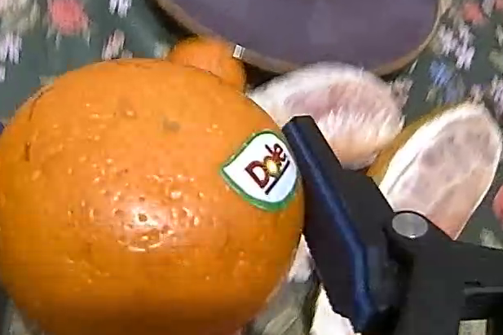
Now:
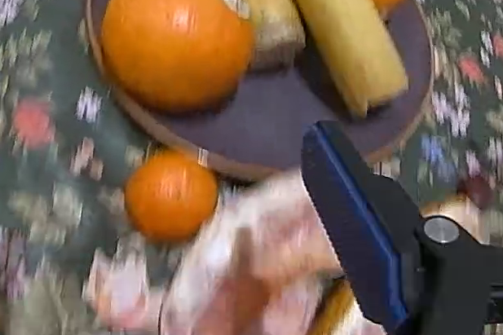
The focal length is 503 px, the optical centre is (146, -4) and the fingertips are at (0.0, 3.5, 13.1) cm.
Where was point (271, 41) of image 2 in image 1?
out of view
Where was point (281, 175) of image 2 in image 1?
[308, 67]
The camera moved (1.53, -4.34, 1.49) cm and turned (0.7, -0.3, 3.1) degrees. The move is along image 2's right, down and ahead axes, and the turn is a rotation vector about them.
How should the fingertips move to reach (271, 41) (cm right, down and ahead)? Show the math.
In image 1: out of view, so can't triangulate
Estimated depth ≈ 22.9 cm
Right of the camera = (x - centre x) * depth / focal length = (271 - 146) * 22.9 / 503 = 5.7 cm
Down from the camera = (y - centre y) * depth / focal length = (41 - (-4)) * 22.9 / 503 = 2.0 cm
From the fingertips = (right, down, depth) - fingertips = (5.7, 2.0, 22.9) - (0.0, 3.5, 13.1) = (5.7, -1.5, 9.8) cm
Between the fingers? no
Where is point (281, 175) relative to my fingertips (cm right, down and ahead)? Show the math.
In image 1: (308, 67)
Lens distortion: too large to triangulate
Estimated depth ≈ 19.1 cm
Right of the camera ≈ 5.5 cm
Down from the camera ≈ 7.3 cm
From the fingertips = (right, down, depth) - fingertips = (5.5, 7.3, 19.1) - (0.0, 3.5, 13.1) = (5.5, 3.8, 6.0) cm
Between the fingers? no
